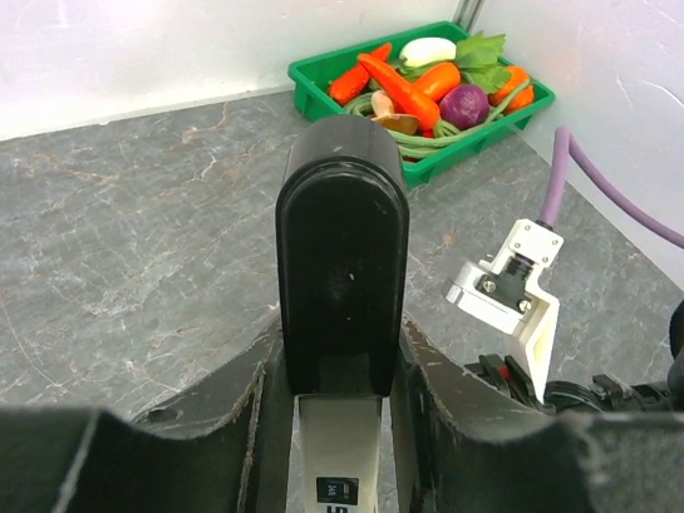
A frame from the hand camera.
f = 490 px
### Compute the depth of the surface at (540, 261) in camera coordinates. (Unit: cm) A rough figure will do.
22

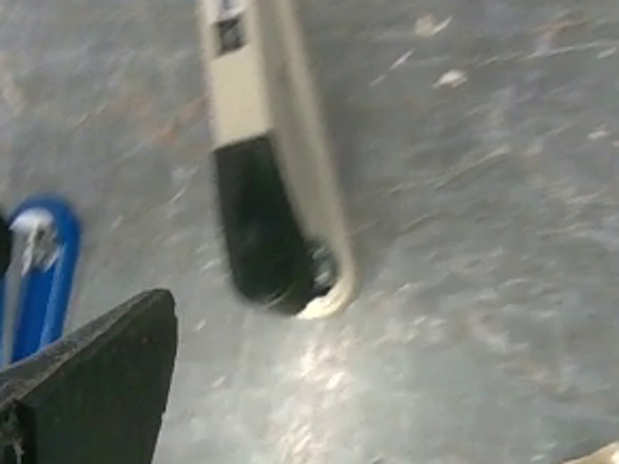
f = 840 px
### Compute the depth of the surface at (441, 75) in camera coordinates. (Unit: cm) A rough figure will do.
34

